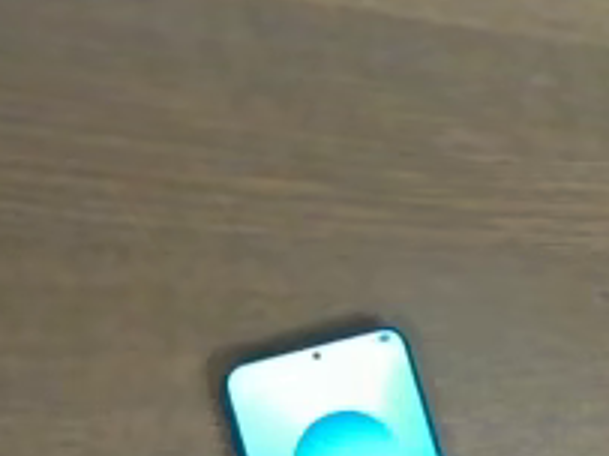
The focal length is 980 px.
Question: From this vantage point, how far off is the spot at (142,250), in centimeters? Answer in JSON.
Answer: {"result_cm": 38.7}

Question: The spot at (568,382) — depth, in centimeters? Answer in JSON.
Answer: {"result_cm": 41.2}

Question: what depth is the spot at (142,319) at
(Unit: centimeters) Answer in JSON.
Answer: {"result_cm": 37.9}

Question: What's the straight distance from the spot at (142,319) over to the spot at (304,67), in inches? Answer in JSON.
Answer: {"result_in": 5.1}

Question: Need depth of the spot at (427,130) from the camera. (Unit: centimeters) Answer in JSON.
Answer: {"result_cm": 43.4}

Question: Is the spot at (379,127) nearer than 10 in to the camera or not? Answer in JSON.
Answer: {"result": false}

